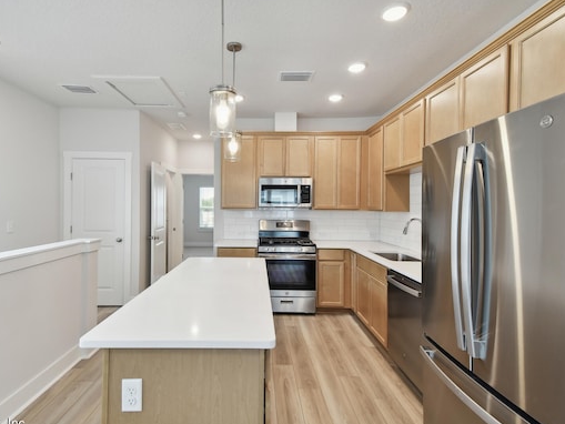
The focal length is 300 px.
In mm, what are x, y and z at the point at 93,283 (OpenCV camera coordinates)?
(-1800, 678, 2763)

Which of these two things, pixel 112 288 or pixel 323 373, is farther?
pixel 112 288

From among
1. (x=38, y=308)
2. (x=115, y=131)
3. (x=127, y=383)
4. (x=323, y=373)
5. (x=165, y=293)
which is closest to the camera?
(x=127, y=383)

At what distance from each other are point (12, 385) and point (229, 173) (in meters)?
3.00

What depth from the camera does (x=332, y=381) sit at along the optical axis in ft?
8.25

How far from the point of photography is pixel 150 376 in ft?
3.50

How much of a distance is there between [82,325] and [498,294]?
311cm

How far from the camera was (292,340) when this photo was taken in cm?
322

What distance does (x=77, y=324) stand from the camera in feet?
8.53

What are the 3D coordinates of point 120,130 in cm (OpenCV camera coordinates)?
(-225, -113, 402)

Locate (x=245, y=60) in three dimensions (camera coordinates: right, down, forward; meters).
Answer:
(-0.34, -1.36, 2.68)

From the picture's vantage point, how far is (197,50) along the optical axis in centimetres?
250

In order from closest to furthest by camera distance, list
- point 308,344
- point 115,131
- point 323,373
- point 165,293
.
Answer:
point 165,293
point 323,373
point 308,344
point 115,131

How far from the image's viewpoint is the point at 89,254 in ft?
8.82

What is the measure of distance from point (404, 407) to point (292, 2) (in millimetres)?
2854

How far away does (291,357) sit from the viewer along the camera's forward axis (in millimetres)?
2842

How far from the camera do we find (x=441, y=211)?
5.01 ft

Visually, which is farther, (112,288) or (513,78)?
(112,288)

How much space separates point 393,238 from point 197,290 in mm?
3083

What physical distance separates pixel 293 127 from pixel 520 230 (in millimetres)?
3469

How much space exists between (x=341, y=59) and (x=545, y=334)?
2.45 m

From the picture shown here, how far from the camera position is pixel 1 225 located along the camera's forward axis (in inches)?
117

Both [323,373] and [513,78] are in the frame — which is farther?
[323,373]
